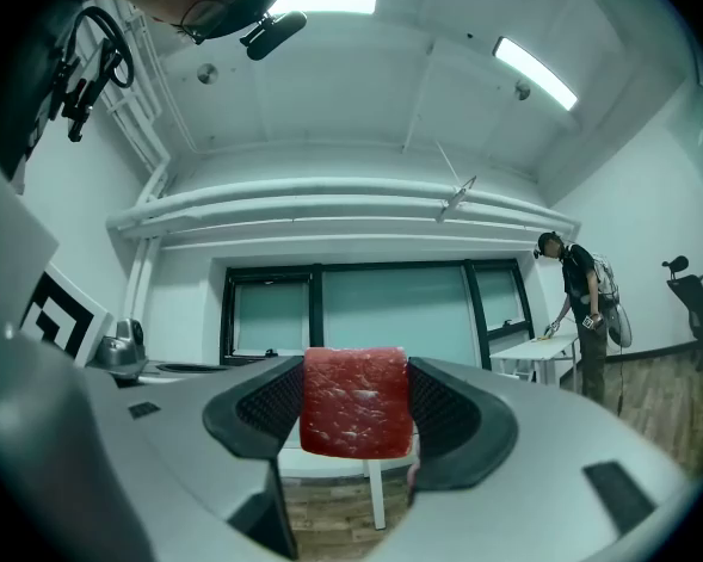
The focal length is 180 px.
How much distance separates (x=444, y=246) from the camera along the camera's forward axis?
1523mm

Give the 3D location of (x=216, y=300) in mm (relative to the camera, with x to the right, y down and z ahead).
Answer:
(-1171, 177, 1360)

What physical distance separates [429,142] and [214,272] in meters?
2.715

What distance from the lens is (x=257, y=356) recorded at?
1.418 meters

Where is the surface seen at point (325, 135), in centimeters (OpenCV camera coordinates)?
(-29.5, -159.9, 163.2)

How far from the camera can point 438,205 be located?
1235 mm

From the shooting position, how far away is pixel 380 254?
153.2 cm

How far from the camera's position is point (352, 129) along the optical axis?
159.0 cm

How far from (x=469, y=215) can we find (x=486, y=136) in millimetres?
1508

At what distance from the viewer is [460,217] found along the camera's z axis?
133.6 cm

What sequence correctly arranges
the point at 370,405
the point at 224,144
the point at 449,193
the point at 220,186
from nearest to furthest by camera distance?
the point at 370,405, the point at 220,186, the point at 449,193, the point at 224,144

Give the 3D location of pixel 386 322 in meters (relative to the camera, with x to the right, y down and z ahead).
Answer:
(0.317, 0.387, 1.627)

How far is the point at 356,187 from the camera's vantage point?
101.9 cm

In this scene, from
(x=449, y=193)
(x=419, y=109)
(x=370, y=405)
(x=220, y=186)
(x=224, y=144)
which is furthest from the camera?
(x=224, y=144)

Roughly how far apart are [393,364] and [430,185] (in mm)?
1276

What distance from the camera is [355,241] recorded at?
1.460m

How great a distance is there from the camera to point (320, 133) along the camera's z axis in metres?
1.603

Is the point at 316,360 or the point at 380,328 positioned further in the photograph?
the point at 380,328

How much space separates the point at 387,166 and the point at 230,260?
1.786 m

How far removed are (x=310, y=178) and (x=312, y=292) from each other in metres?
0.931

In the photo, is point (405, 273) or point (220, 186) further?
point (405, 273)

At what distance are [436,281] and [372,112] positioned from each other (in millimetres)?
1897

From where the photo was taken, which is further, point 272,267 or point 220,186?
point 272,267
